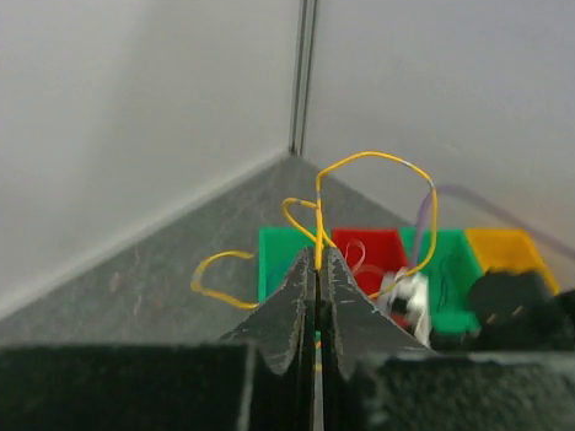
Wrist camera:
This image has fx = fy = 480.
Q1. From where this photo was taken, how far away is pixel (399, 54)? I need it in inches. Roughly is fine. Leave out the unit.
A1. 34

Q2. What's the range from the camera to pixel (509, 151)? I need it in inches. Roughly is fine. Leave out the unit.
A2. 32

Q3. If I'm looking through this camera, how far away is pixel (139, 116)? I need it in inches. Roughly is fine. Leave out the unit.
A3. 31

